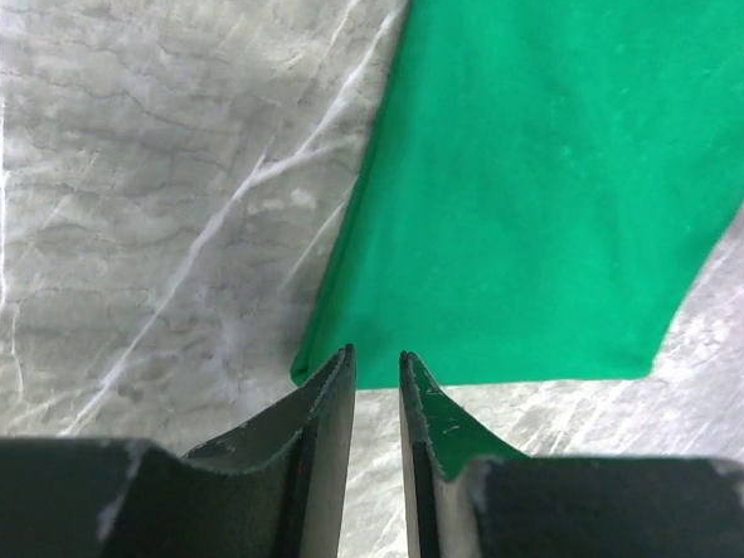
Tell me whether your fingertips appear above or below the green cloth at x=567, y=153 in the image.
below
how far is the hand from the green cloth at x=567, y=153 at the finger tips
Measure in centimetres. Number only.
11.7
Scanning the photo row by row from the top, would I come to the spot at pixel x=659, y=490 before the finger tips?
no
